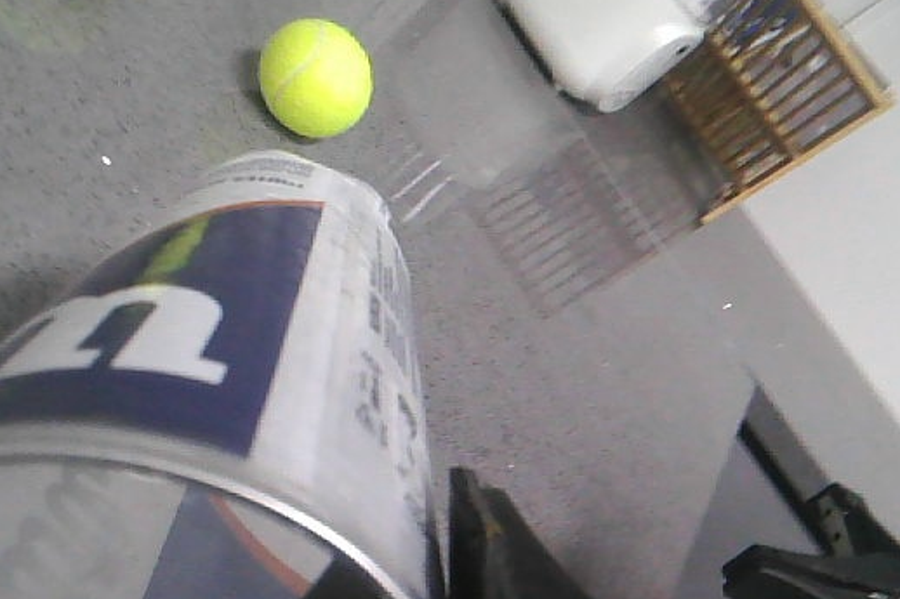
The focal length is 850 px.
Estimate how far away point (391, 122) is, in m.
0.616
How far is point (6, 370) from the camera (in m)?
0.097
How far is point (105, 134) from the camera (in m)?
0.395
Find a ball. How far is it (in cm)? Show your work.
Location: (313, 72)
Endpoints: (273, 36), (356, 119)
Size in the image = √((356 − 273)² + (119 − 36)²) = 117 px
Real size ≈ 6.4 cm
Distance = focal length × real size ÷ size in the image = 850 × 6.4 ÷ 117 = 46.5 cm
